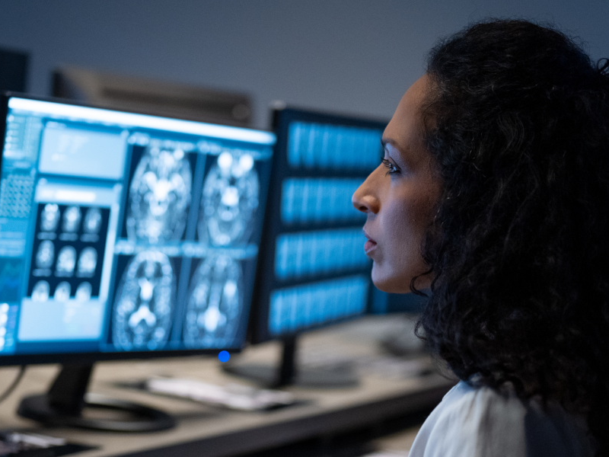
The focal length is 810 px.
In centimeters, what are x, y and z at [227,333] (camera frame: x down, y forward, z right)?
(20, 153, -15)

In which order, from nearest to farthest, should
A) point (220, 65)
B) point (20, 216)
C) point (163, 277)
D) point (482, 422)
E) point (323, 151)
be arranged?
point (482, 422)
point (20, 216)
point (163, 277)
point (323, 151)
point (220, 65)

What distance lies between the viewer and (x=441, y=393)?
77.9 inches

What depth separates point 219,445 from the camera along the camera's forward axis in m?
1.32

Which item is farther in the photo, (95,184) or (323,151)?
(323,151)

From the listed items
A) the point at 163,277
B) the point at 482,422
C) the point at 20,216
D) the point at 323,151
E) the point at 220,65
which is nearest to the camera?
the point at 482,422

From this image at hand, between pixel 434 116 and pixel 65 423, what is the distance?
774mm

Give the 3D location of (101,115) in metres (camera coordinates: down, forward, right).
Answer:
(-0.17, 1.23, -0.31)

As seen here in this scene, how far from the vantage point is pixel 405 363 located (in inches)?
82.0

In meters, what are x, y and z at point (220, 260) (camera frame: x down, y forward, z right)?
(0.06, 1.50, -0.16)

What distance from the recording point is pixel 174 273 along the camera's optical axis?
1.41 metres

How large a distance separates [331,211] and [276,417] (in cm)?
54

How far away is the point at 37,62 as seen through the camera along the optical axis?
334 centimetres

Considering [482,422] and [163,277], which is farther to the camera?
[163,277]

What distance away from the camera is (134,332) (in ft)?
4.44

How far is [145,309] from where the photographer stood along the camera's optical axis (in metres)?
1.37

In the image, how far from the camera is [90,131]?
1219mm

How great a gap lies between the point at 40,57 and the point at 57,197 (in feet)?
7.72

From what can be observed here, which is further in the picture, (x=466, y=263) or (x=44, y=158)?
(x=44, y=158)

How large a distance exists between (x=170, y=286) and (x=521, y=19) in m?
0.76

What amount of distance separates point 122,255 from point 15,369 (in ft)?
1.74

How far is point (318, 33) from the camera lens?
3.29 metres

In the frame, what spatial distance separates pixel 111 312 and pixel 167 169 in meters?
0.25
